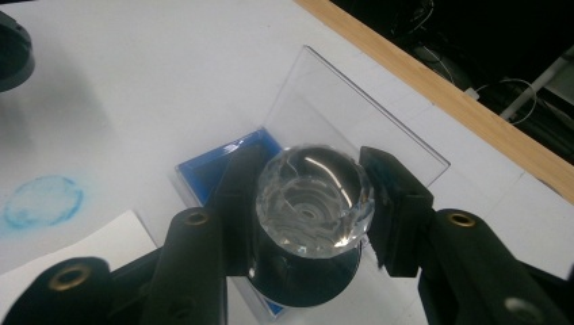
**Question:** Report the depth value at the surface at x=118, y=199. Answer in centimeters. Return JSON.
**Answer:** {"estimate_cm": 22.5}

**Question:** please estimate depth for the surface at x=214, y=215
Answer in centimeters. Return JSON.
**Answer:** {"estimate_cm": 7.5}

**Question:** Please determine how far apart the surface at x=118, y=199 and the surface at x=489, y=137 are. Answer in centimeters. Return JSON.
**Answer:** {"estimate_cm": 41.2}

**Question:** What's the as-the-crow-flies distance from the surface at x=413, y=109 to the surface at x=214, y=215, in centimeters? Return JSON.
**Answer:** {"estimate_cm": 33.0}

**Question:** What's the difference between how far the surface at x=386, y=106 is and how far the surface at x=16, y=50 is from the camera, in centimeters? Return JSON.
**Answer:** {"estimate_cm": 14.5}

